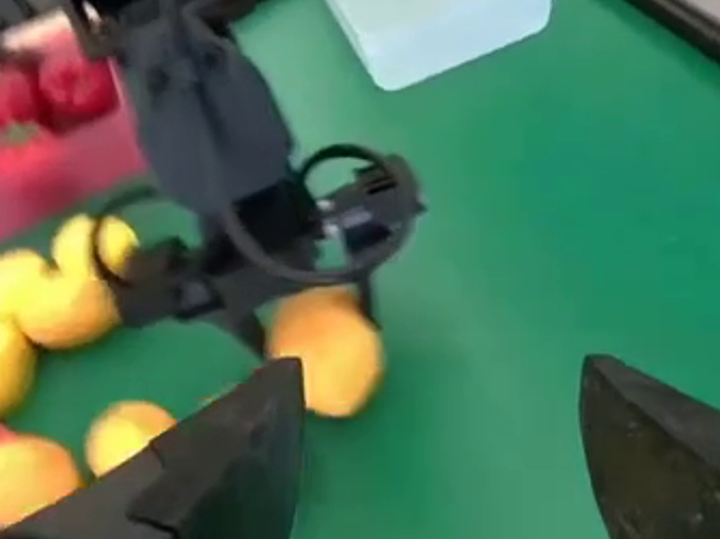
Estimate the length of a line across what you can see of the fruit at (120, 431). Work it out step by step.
Real size ≈ 5.2 cm
Opposite edges: (87, 457), (156, 405)
Size in pixels = √((156 - 87)² + (457 - 405)²) = 86 px
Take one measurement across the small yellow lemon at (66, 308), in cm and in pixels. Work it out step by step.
Real size ≈ 5.5 cm
Opposite edges: (66, 274), (66, 348)
Size in pixels = 348 - 274 = 74 px
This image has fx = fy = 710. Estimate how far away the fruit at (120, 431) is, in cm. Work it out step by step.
Distance from the camera = focal length × real size / size in pixels = 710 × 5.2 / 86 = 42.9 cm
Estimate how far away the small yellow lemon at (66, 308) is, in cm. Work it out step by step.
Distance from the camera = focal length × real size / size in pixels = 710 × 5.5 / 74 = 52.8 cm
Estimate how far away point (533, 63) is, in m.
0.636
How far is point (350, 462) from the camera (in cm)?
44.7
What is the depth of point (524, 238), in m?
0.522
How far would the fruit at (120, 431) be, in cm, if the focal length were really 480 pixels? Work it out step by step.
Distance from the camera = focal length × real size / size in pixels = 480 × 5.2 / 86 = 29.0 cm
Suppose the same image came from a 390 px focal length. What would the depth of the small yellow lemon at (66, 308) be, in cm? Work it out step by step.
Distance from the camera = focal length × real size / size in pixels = 390 × 5.5 / 74 = 29.0 cm
